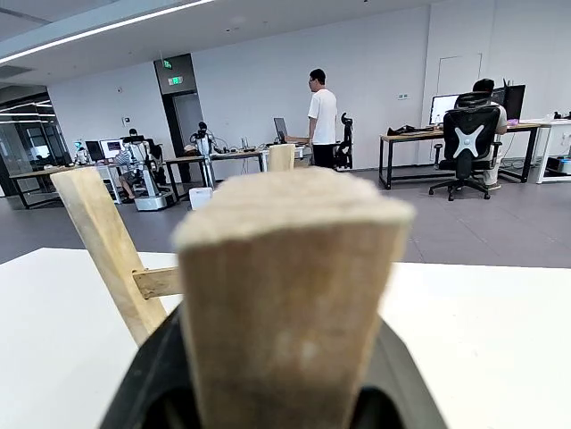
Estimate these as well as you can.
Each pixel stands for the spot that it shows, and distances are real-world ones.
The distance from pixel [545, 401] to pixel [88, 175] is 14.8 inches.
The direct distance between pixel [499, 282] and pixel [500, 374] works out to 5.4 inches.
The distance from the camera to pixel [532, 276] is 13.1 inches.
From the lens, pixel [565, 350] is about 9.6 inches away.
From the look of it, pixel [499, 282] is 13.1 inches from the camera.
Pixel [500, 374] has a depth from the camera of 9.3 inches.
